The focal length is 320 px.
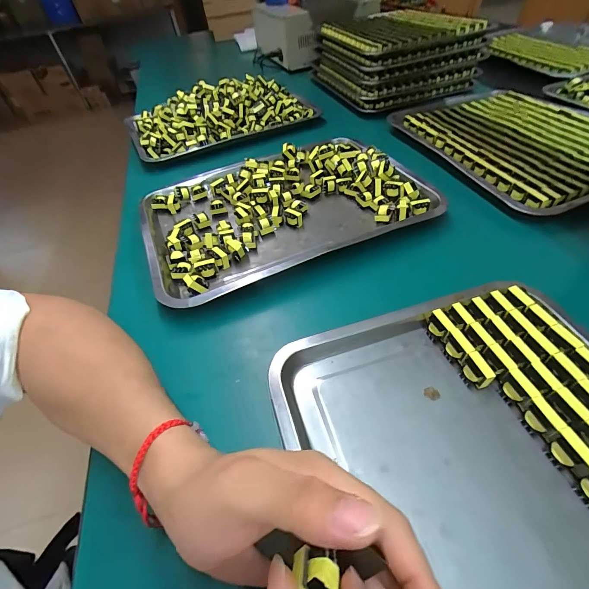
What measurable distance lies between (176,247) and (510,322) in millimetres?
370

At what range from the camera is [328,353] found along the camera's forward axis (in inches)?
11.75

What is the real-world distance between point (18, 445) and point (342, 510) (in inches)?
43.08

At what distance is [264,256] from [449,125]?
0.433 metres

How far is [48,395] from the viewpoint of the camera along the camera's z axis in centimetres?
24.3

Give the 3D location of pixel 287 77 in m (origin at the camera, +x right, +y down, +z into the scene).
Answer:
(-0.021, -0.671, 0.987)

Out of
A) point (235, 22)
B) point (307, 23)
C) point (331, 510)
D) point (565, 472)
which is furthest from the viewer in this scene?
point (235, 22)

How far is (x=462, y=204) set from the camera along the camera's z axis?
0.427 meters

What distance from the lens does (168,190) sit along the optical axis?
0.506 metres

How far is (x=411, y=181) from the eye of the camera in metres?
0.445

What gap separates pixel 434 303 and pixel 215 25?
1680 mm

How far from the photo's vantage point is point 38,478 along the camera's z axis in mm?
842

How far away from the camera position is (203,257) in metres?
0.383

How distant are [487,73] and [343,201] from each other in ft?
2.262

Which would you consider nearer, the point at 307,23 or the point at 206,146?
the point at 206,146

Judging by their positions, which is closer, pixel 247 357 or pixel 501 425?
pixel 501 425

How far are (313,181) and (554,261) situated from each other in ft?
1.116

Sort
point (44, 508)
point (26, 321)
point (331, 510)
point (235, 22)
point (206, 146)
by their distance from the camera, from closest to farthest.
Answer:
point (331, 510), point (26, 321), point (206, 146), point (44, 508), point (235, 22)

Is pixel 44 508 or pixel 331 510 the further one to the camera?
pixel 44 508

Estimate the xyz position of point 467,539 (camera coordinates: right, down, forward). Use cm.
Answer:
(11.2, 15.9, 20.6)

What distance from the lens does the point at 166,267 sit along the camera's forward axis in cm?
38.8

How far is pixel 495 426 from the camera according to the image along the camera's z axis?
25.0 centimetres

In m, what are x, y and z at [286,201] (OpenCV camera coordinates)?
(-0.012, -0.137, 0.466)
